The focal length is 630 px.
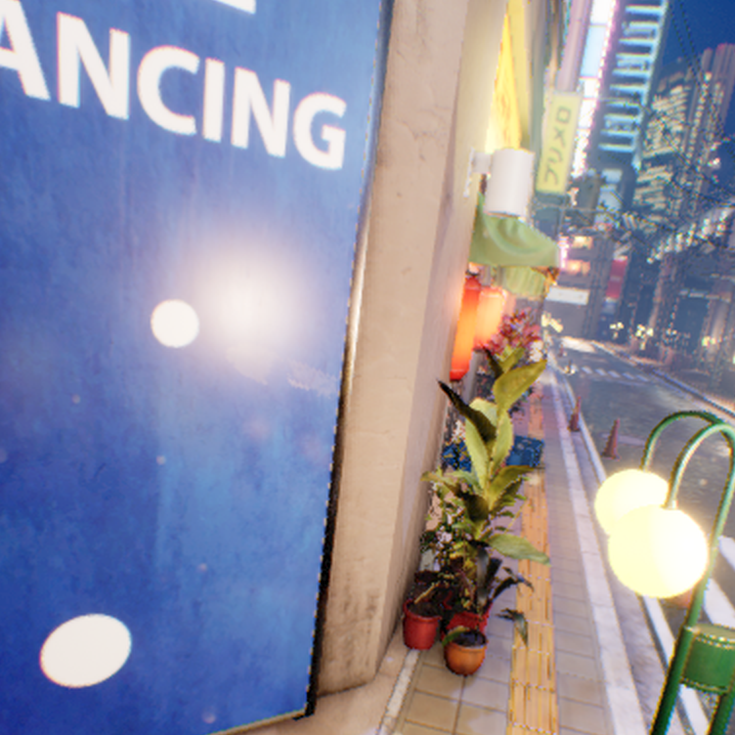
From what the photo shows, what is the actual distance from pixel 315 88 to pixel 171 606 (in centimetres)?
257

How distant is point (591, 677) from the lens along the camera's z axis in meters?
4.46

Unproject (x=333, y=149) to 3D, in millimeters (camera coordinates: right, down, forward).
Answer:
(-151, -988, 3160)

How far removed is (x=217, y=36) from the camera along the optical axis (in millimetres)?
2840

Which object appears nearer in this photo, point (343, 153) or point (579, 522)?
point (343, 153)

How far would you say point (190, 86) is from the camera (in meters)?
2.81

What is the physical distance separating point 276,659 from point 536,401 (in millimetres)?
16324

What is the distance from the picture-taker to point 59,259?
2651 mm

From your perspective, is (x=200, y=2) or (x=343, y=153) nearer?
(x=200, y=2)

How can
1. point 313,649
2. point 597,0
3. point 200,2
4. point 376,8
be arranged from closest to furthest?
point 200,2, point 376,8, point 313,649, point 597,0

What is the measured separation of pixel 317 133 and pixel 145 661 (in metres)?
2.72

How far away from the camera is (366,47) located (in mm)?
3167

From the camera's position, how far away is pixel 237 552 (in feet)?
10.6

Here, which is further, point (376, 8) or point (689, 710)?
point (689, 710)

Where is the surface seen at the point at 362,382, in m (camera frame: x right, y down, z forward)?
(-0.02, 0.11, 3.70)

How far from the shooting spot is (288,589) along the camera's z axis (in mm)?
3412

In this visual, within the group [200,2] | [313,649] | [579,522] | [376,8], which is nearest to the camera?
[200,2]

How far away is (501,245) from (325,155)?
274cm

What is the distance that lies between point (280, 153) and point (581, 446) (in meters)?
12.5

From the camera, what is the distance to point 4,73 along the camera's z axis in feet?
8.20

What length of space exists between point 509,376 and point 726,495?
2.35 metres

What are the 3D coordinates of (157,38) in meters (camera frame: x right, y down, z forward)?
(-0.81, -1.25, 2.73)

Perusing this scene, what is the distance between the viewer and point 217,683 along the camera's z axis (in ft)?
10.8
